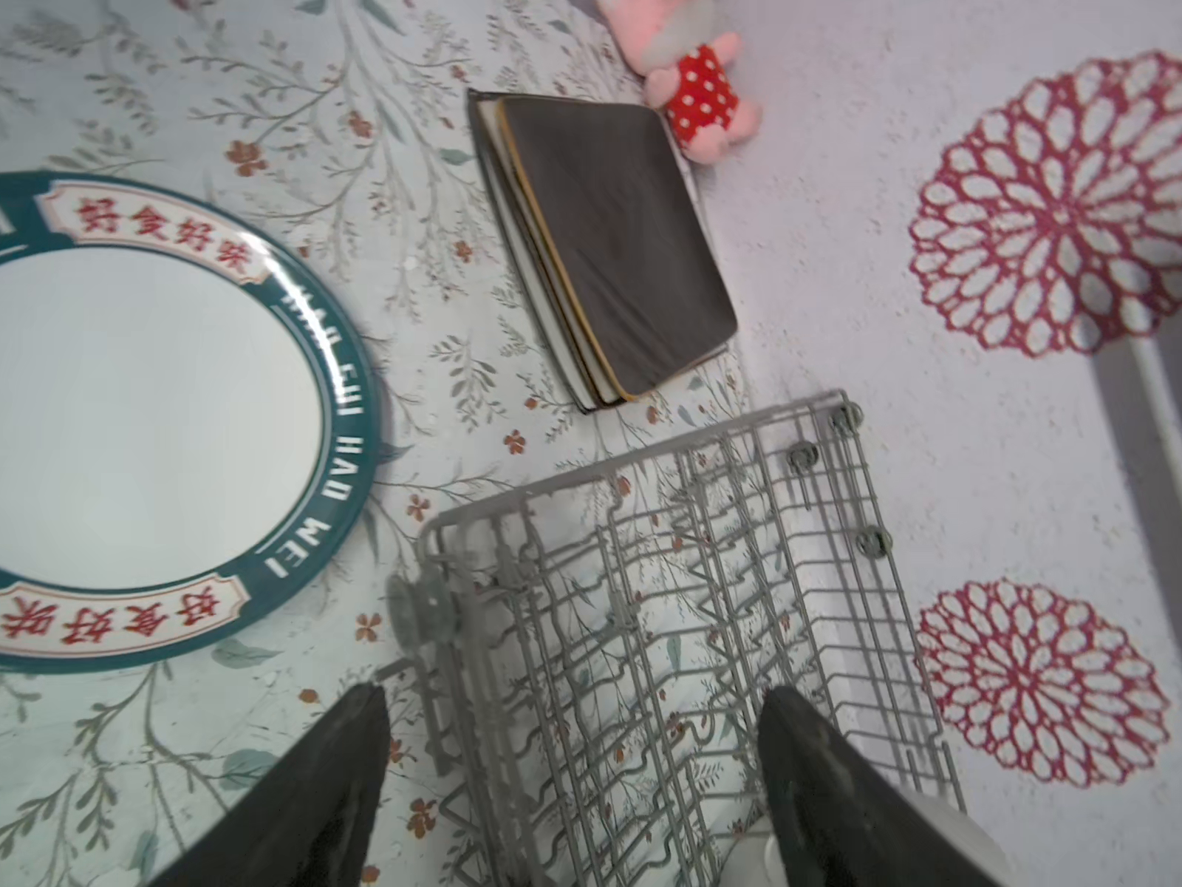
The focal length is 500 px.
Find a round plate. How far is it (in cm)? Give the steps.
Location: (124, 404)
Opposite edges: (125, 181), (125, 665)
Span in the image = 665 - 181 = 484 px
Actual span ≈ 18.0 cm
Depth = focal length * actual span / span in the image = 500 * 18.0 / 484 = 18.6 cm
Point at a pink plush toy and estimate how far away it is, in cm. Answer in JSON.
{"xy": [671, 47], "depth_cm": 49.9}
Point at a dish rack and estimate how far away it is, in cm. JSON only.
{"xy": [680, 577], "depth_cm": 41.3}
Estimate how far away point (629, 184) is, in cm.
39.1
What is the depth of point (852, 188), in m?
0.503
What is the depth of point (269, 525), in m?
0.223
